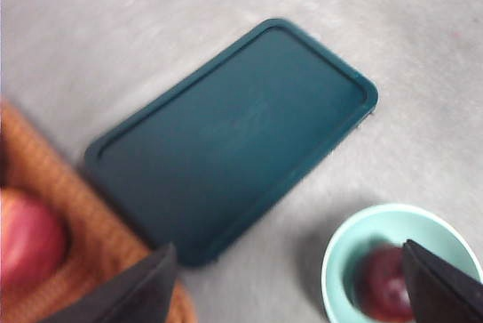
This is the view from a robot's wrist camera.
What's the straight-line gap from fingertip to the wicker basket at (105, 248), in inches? Close to 8.5 in.
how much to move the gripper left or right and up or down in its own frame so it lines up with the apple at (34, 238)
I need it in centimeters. To center the apple at (34, 238) on the tool axis, the gripper moves 17.6 cm left and 7.8 cm down.
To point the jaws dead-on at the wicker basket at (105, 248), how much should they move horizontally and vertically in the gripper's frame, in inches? It's 5.3 in left and 3.6 in down in the gripper's frame.
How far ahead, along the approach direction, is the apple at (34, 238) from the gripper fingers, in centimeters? It's 13.4 cm.
